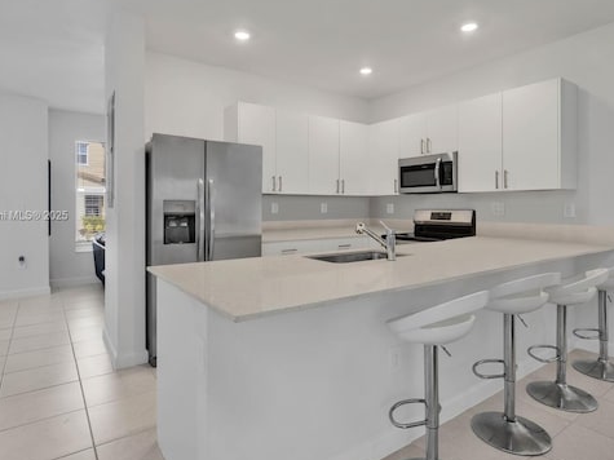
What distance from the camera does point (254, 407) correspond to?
1.54m

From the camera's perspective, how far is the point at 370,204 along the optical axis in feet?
17.2

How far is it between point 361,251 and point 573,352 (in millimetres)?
2126

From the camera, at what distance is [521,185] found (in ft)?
10.7

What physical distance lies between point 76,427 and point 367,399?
1.62 m

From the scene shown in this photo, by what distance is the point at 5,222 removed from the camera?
534 centimetres

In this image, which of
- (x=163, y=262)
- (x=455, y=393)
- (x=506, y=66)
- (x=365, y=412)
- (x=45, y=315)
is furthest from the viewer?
(x=45, y=315)

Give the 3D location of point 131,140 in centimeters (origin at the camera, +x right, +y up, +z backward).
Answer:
(-132, 68, -303)

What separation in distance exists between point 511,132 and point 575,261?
4.04 ft

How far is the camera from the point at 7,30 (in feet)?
10.9

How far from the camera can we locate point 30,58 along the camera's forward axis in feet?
12.9

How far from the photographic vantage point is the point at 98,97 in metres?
5.35

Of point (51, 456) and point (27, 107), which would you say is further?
point (27, 107)

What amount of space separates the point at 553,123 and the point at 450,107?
0.97m

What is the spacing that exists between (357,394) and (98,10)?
10.3 ft

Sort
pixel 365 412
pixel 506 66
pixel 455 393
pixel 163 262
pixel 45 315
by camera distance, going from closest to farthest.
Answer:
1. pixel 365 412
2. pixel 455 393
3. pixel 163 262
4. pixel 506 66
5. pixel 45 315

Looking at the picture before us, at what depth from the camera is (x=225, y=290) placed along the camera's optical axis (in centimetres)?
145

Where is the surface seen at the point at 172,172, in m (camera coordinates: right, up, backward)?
(-1.01, 0.44, -3.02)

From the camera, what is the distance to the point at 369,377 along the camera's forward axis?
1.89 m

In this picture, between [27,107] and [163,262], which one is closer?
[163,262]

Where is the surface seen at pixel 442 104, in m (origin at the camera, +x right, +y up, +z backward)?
(1.47, 1.37, -4.23)

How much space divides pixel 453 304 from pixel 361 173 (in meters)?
3.36
